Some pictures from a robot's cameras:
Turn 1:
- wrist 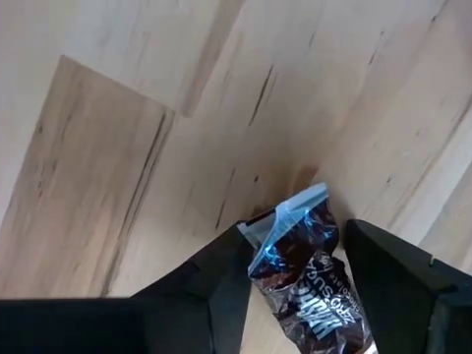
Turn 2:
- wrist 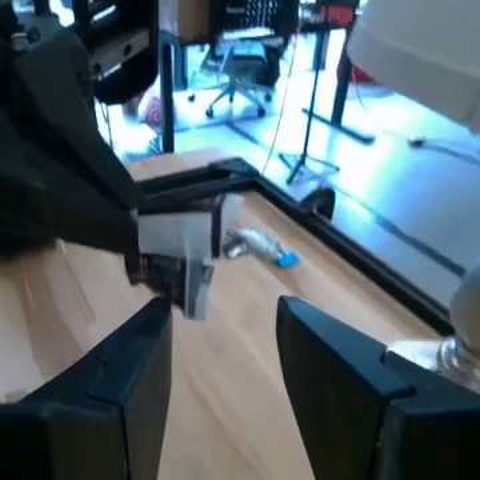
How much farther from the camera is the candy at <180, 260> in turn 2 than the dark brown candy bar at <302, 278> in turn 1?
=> 1.3 in
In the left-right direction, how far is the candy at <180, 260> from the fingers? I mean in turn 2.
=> Left 0.5 in
